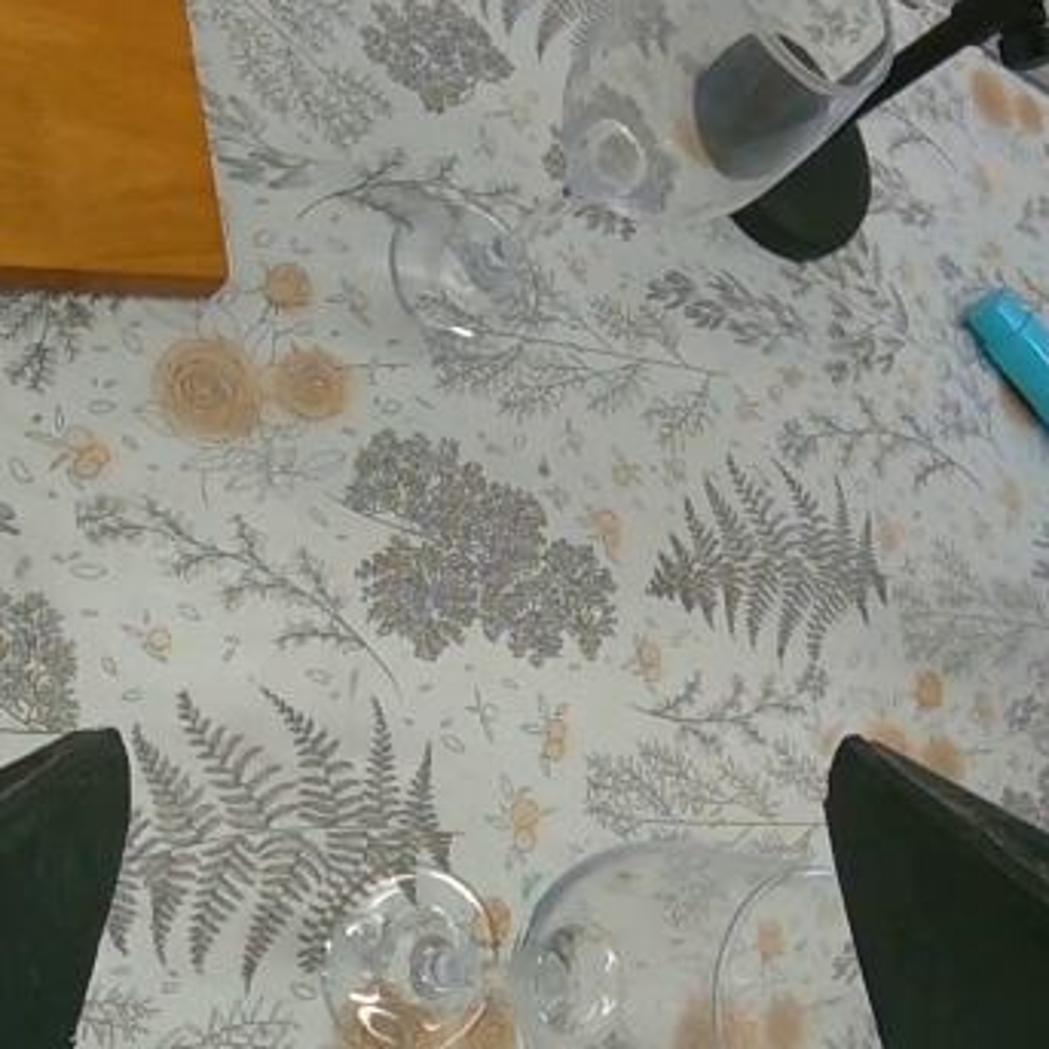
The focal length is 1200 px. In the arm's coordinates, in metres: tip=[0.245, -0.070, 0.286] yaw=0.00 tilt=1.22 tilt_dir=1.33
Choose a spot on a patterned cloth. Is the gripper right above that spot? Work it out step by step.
Patterned cloth: pixel (524, 607)
Where the gripper would land: (4, 869)
Gap right in the picture ≈ 0.187 m
Gap up in the picture ≈ 0.112 m
Picture right, in the arm's axes = (cos(yaw), sin(yaw)) = (cos(0.00), sin(0.00)) = (1.000, 0.000)
Picture up, in the arm's axes = (-sin(yaw), cos(yaw)) = (0.000, 1.000)
Move = gap right * picture right + gap up * picture up = 0.187 * (1.000, 0.000) + 0.112 * (0.000, 1.000) = (0.187, 0.112) m
New position = tip + move = (0.245, -0.070) + (0.187, 0.112) = (0.432, 0.042) m
Length of the move = sqrt(0.187^2 + 0.112^2) = 0.218 m
Lined up (within 0.02 m)? 0.218 >= 0.02, so no
